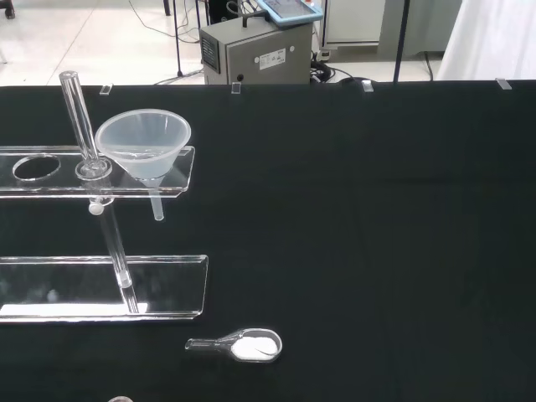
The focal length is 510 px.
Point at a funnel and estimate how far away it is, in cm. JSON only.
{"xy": [144, 140], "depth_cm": 53.0}
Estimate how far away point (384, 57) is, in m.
2.33
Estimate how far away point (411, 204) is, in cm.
76.7
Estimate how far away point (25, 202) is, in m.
0.77
